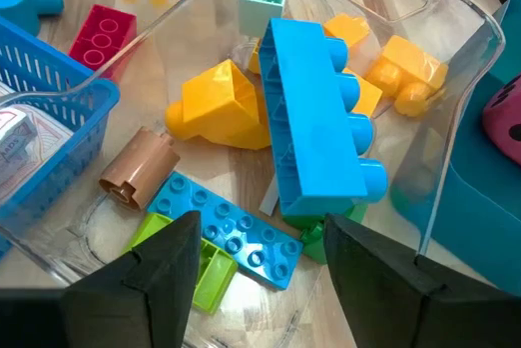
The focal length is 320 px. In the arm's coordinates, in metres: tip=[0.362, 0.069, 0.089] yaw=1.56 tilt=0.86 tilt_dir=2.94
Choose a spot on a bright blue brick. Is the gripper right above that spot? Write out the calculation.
Bright blue brick: at (264, 249)
Spot straight below the gripper: (220, 269)
Offset right in the picture ≈ 0.030 m
Offset up in the picture ≈ 0.015 m
Picture right, in the arm's axes = (cos(yaw), sin(yaw)) = (cos(1.56), sin(1.56)) = (0.011, 1.000)
Picture up, in the arm's axes = (-sin(yaw), cos(yaw)) = (-1.000, 0.011)
Move = offset right × picture right + offset up × picture up = 0.030 × (0.011, 1.000) + 0.015 × (-1.000, 0.011) = (-0.015, 0.030) m
Goal = tip + move = (0.362, 0.069) + (-0.015, 0.030) = (0.347, 0.099) m
Distance to move = √((-0.015)² + 0.030²) = 0.034 m
Lined up (within 0.02 m)? 0.034 ≥ 0.02, so no
